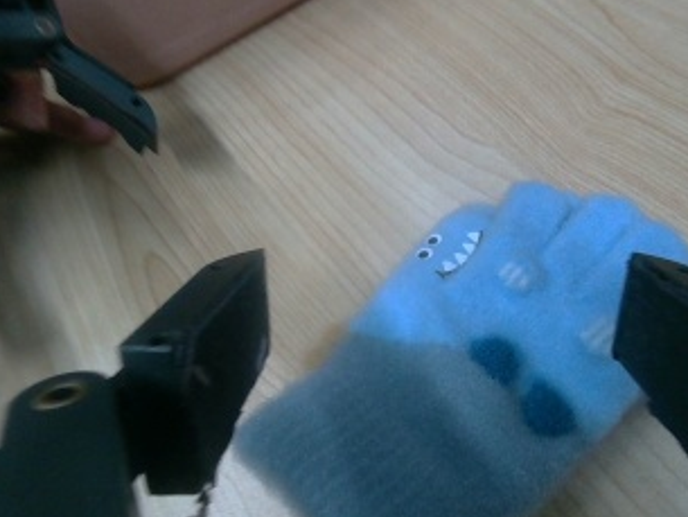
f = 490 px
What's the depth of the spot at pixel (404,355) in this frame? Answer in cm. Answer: 13.3 cm from the camera.
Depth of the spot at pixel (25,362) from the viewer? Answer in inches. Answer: About 7.4 in.
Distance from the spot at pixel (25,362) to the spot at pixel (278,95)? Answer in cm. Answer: ~14.7 cm
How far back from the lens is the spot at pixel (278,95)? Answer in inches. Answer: Its depth is about 9.1 in.
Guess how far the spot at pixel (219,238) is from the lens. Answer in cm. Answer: Maybe 19.7 cm.
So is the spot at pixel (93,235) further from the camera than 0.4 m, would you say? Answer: no
